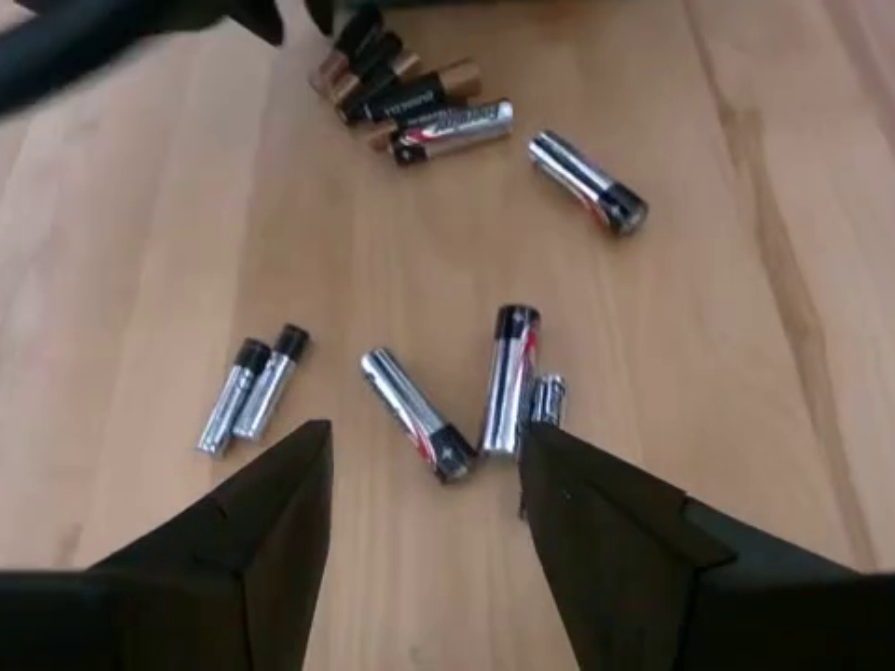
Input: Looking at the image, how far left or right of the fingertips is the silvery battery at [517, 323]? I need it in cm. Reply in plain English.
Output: For the fingers to line up with the silvery battery at [517, 323], the hand should shift 3.2 centimetres to the right.
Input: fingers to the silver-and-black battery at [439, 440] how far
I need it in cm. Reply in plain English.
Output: From the fingertips, the distance to the silver-and-black battery at [439, 440] comes to 7.3 centimetres.
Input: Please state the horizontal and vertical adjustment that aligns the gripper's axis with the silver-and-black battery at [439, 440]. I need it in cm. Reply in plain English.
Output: Aligning the claw with the silver-and-black battery at [439, 440] in the tool frame takes 0.6 centimetres to the right and 3.5 centimetres down.
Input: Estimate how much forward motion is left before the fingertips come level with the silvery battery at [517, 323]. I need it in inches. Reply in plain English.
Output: The along-axis distance from the fingertips to the silvery battery at [517, 323] works out to 3.4 inches.
